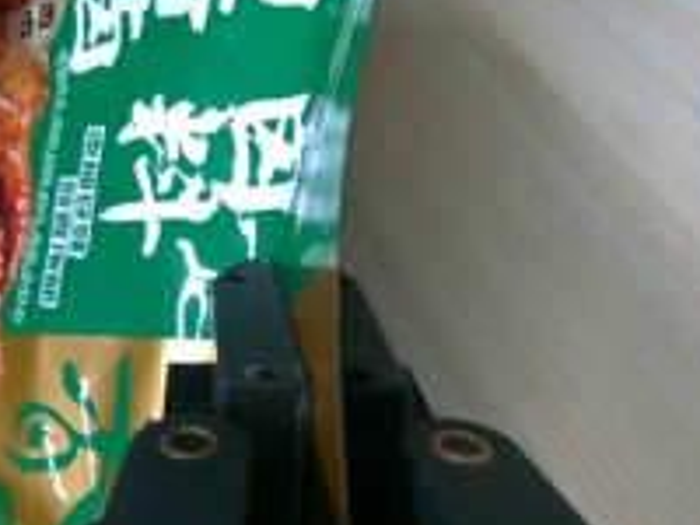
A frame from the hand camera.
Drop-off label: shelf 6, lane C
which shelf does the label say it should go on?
It should go on shelf 6.
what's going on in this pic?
A black gripper has its jaws around the edge of a green and gold food packet with large white characters on it.
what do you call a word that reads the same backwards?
A palindrome
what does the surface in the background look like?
It's a pale greyish-brown surface with a wood-like grain.
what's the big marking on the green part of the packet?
White brush-style characters
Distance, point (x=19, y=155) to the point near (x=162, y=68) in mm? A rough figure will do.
47 millimeters
